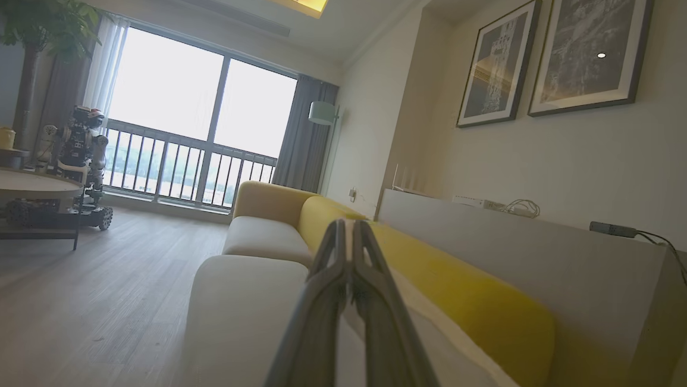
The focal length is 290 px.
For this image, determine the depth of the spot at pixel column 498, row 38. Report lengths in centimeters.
146.2 centimeters

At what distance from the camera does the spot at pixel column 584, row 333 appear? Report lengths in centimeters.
71.8 centimeters

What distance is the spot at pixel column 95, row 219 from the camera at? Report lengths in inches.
79.5 inches

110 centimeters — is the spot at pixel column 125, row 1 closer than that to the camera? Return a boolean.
false

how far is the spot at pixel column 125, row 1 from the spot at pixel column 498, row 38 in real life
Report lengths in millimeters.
3071 millimeters

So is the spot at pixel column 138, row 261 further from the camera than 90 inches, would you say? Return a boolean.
false

